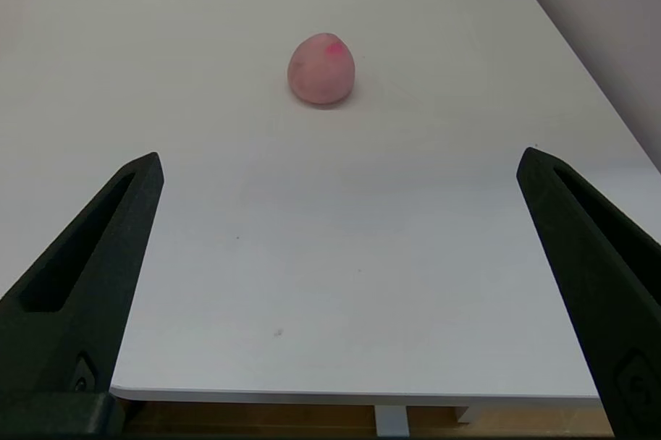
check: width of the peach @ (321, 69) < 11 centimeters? Yes
